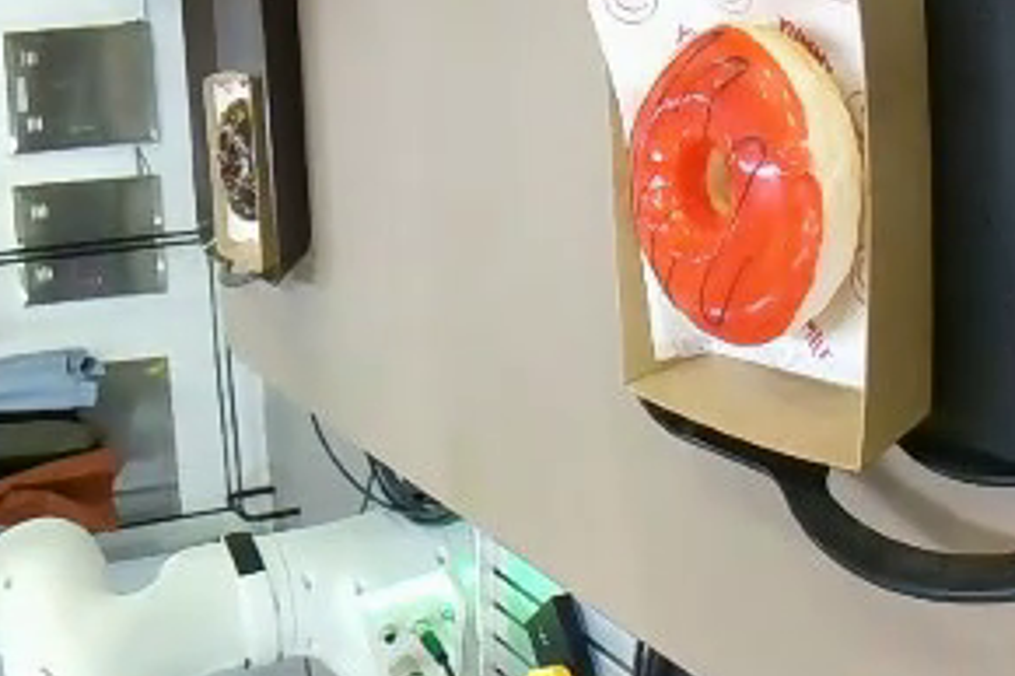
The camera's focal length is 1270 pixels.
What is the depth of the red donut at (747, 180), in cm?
36.6
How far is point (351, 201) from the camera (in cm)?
79.0
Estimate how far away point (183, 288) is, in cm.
426.0
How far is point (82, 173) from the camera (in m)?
4.057
